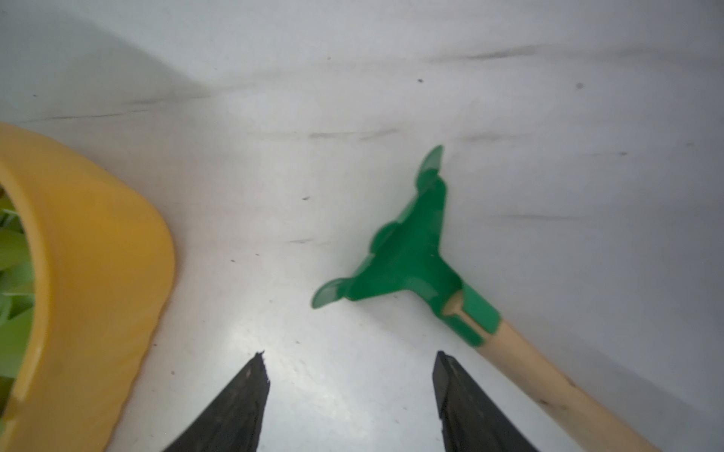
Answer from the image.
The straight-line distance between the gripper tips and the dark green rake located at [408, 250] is 5cm.
